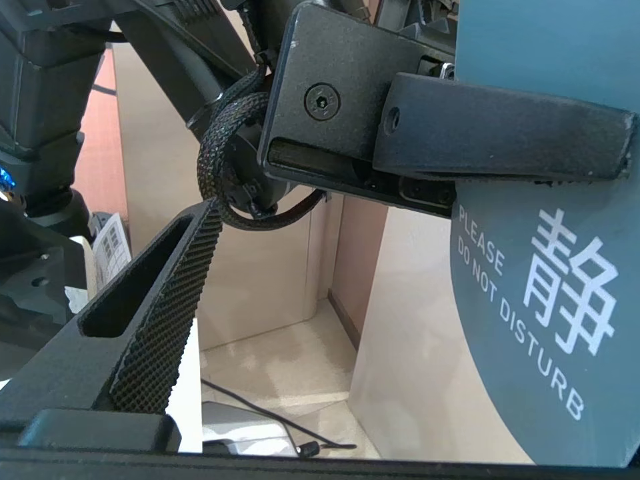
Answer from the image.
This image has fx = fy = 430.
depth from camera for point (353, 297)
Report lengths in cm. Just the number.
115.7
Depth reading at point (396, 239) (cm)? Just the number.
66.9
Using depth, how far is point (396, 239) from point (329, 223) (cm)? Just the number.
45.2
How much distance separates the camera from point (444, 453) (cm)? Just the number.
72.7
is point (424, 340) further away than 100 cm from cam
no
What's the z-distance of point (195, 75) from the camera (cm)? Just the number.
25.5
